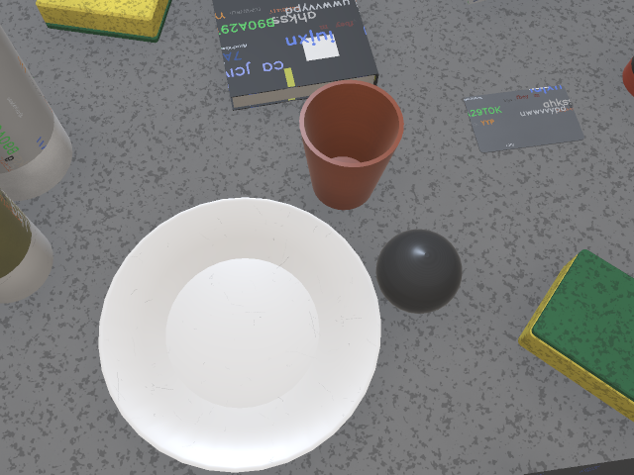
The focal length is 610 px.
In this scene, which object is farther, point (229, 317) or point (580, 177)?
point (580, 177)

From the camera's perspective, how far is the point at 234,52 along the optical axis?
0.494m

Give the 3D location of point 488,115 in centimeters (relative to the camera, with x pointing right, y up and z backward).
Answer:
(13.9, 9.9, -49.8)

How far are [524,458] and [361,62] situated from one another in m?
0.315

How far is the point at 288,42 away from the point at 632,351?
13.38 inches

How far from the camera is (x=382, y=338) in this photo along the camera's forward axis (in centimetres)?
42.0

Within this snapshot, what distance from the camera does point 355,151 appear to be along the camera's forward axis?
1.529ft

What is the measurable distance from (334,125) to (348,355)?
0.539 feet

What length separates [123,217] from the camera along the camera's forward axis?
1.481 feet

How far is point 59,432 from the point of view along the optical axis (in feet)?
1.273

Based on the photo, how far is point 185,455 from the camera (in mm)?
365

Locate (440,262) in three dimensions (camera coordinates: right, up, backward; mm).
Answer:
(77, -16, -385)

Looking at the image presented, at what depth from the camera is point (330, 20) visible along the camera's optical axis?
51.1 cm

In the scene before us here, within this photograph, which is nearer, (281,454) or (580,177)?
(281,454)

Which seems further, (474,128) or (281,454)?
(474,128)

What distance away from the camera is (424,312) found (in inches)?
15.78

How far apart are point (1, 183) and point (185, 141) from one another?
0.137 metres

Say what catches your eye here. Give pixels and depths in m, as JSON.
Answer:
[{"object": "sponge", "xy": [628, 347], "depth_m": 0.389}, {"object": "card", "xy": [523, 119], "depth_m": 0.497}, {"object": "cup", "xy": [350, 138], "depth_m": 0.455}, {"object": "plate", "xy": [240, 334], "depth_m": 0.414}]
